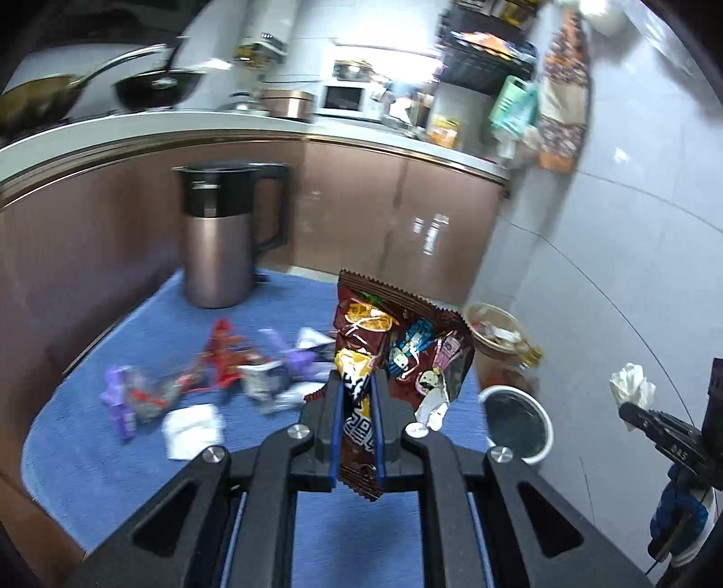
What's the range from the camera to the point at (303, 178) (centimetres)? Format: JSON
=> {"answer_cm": 115.5}
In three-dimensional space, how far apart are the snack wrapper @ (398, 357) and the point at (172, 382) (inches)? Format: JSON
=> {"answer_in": 11.3}
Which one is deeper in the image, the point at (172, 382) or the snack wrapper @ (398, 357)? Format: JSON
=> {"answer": "point at (172, 382)"}
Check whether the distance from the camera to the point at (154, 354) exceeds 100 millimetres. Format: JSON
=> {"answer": true}
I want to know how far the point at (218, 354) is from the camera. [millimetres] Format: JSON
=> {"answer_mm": 311}
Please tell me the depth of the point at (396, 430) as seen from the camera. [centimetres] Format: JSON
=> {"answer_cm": 7.9}
